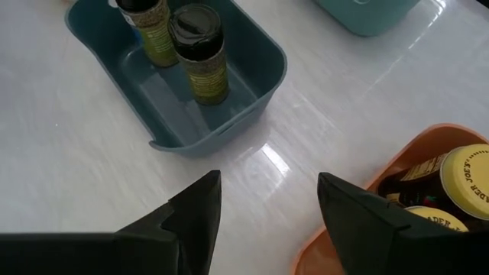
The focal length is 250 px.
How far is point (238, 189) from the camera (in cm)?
26.9
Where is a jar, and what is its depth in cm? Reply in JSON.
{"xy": [194, 26], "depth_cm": 20.5}
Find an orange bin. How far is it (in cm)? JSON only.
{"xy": [444, 137], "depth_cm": 21.2}
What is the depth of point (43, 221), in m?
0.259
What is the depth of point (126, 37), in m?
0.300
